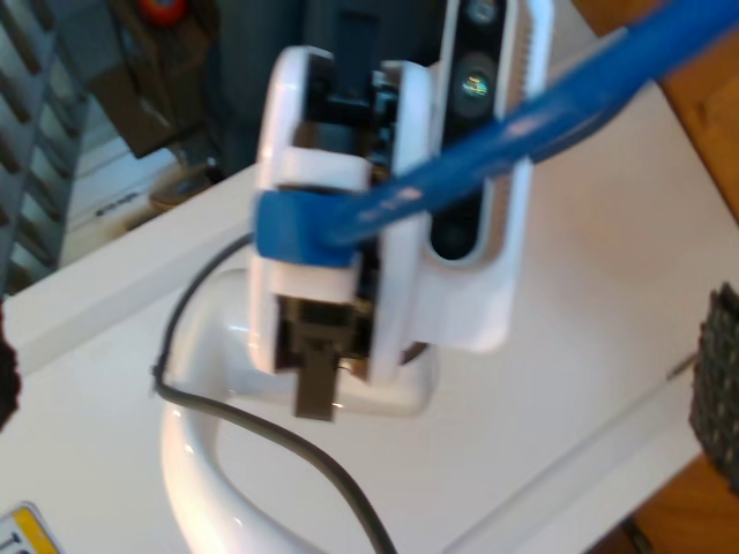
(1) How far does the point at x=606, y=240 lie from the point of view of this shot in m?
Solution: 1.86 m.
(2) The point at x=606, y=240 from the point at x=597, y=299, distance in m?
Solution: 0.16 m.
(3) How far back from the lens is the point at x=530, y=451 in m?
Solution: 1.71 m.
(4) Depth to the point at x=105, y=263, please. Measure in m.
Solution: 1.69 m.
